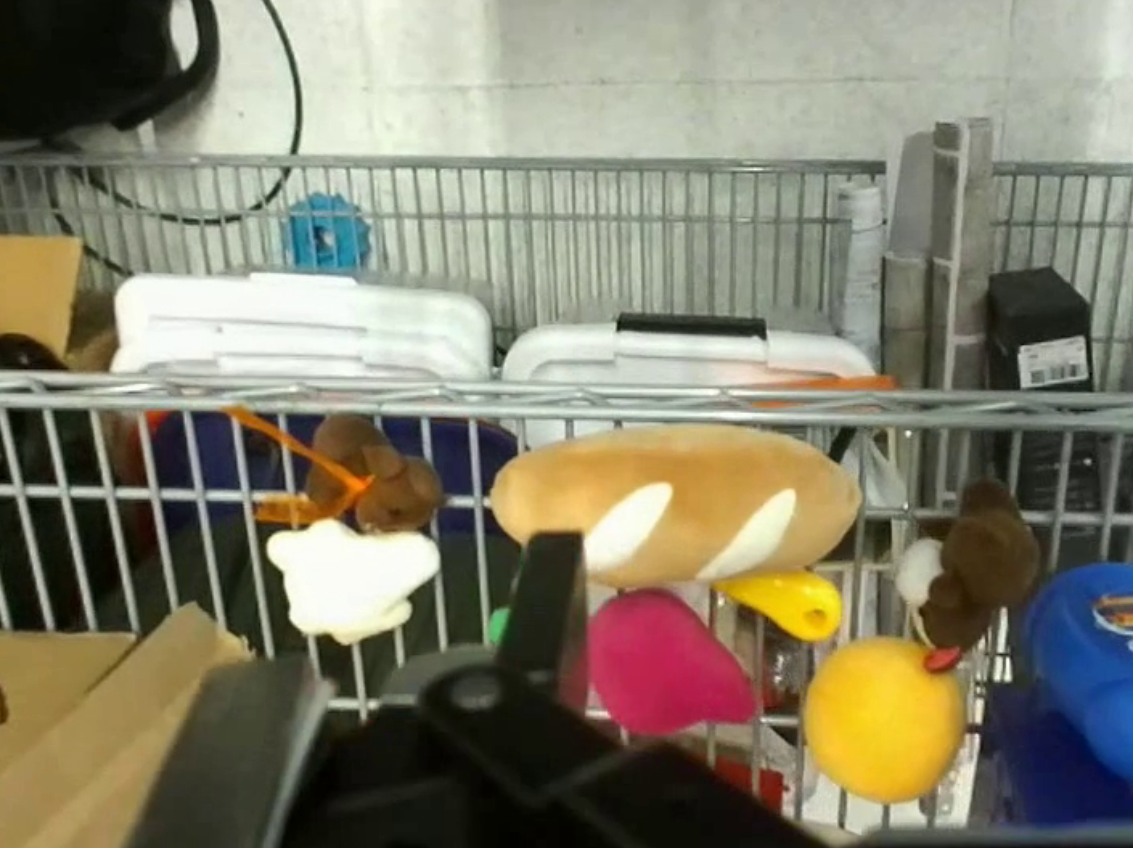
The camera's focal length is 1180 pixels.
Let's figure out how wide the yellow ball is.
The yellow ball: about 6.3 cm.

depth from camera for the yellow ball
46.6 cm.

